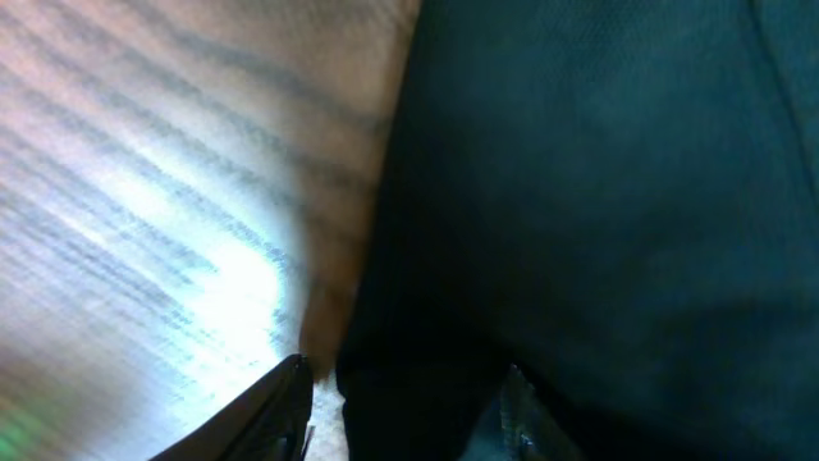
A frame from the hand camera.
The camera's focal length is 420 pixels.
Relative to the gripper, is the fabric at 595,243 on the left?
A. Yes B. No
B.

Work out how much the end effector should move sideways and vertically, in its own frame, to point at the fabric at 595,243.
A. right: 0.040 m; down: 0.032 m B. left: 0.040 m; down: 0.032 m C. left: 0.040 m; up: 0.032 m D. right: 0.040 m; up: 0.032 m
D.

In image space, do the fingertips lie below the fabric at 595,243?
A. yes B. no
A.

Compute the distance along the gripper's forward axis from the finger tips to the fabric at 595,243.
0.006 m

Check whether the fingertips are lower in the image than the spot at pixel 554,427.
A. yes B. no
B.

